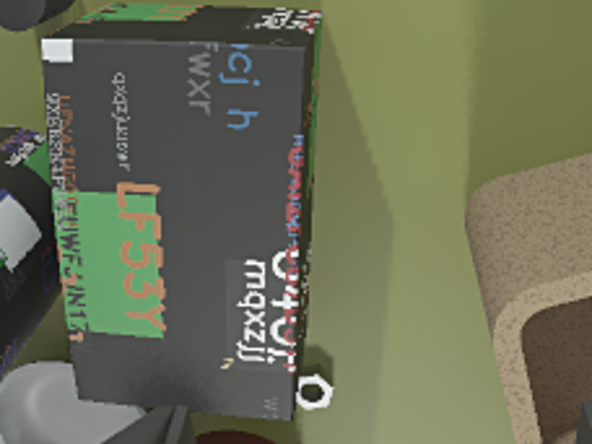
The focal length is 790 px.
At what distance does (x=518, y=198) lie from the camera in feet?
0.86

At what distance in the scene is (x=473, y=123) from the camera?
0.28m

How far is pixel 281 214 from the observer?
0.23 metres

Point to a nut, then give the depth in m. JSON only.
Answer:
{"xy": [315, 395], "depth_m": 0.327}

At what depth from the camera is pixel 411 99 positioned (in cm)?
27.6

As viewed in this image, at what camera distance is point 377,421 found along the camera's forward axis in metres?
0.34

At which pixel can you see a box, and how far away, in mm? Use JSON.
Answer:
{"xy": [185, 201], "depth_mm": 229}

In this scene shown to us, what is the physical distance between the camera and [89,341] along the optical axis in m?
0.25

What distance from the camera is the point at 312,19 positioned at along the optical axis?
0.25 meters

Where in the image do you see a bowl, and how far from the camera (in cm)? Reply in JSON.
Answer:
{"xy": [50, 419], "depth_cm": 34.8}

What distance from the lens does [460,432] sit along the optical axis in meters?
0.33
